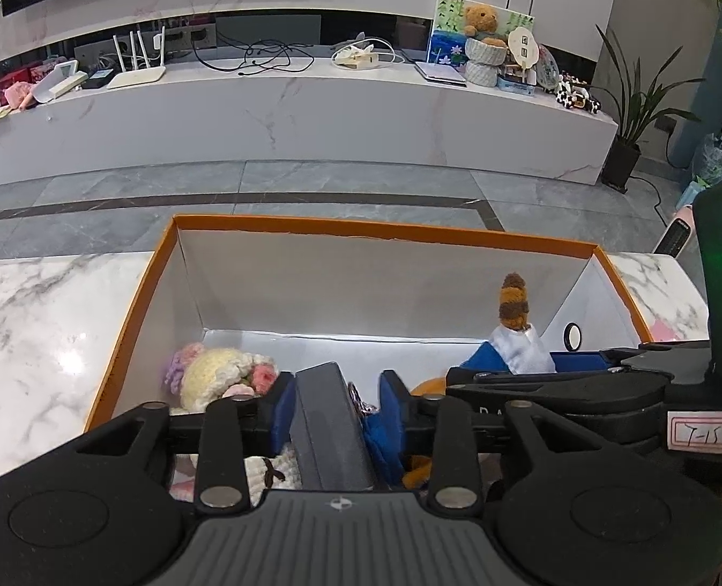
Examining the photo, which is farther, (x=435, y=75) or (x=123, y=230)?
(x=435, y=75)

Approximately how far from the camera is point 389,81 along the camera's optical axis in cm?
111.2

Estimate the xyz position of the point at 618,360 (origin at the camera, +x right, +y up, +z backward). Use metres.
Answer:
(0.134, -0.035, -0.174)

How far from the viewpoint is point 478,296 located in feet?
0.92

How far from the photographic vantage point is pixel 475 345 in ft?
1.06

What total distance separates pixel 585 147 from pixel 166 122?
60.15 inches

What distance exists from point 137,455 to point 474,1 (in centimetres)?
155.0

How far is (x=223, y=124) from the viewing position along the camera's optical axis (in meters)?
1.14

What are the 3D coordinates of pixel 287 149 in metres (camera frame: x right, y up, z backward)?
(-0.241, 0.475, -1.246)

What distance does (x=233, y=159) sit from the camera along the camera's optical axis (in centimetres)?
124.3

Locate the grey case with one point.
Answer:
[330, 426]

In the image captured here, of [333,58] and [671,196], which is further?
[671,196]

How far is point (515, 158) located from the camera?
4.443 ft

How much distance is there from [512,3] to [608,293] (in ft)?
4.70

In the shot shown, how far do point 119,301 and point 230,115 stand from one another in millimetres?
1008

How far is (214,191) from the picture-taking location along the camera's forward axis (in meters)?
1.13

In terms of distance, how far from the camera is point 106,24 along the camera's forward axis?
98.0 centimetres

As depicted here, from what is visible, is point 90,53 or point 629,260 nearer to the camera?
point 629,260
